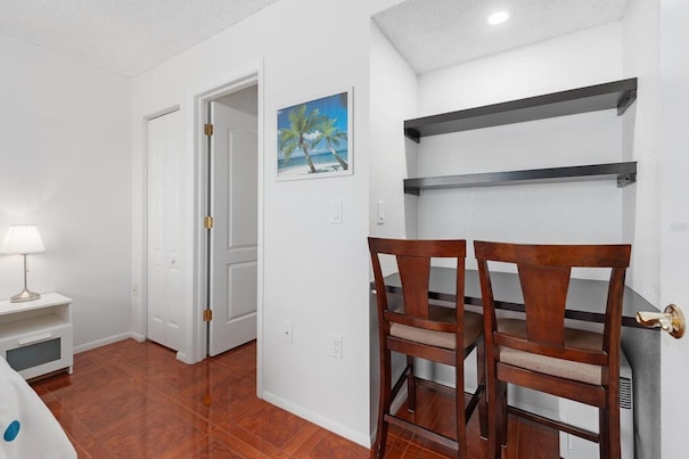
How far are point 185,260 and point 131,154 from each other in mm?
1308

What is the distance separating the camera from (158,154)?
2.89m

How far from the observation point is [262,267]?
2047 mm

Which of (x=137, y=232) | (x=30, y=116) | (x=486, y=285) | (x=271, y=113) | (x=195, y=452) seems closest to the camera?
(x=486, y=285)

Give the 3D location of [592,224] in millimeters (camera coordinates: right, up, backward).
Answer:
(1314, 25, -1659)

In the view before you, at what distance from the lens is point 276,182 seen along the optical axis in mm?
1964

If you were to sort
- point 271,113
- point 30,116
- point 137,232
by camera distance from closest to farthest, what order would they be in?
point 271,113, point 30,116, point 137,232

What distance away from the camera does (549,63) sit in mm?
1770

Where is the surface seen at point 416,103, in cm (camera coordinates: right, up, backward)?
(50, 87, -216)

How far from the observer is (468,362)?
202 cm

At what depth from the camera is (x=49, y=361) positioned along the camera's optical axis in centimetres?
225

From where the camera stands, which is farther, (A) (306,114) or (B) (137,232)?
(B) (137,232)

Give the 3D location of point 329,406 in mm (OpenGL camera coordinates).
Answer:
(-81, -985, -1770)

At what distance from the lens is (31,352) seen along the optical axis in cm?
218

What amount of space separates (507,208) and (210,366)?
2.43m

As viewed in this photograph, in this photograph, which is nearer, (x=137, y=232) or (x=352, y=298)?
(x=352, y=298)

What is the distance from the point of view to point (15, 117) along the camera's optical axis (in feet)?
7.85

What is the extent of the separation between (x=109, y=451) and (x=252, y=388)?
79 cm

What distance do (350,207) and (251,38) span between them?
139 cm

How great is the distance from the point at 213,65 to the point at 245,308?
2.00 meters

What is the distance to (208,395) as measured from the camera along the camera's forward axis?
207 centimetres

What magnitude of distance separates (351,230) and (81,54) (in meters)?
2.83

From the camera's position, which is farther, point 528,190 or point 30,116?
point 30,116
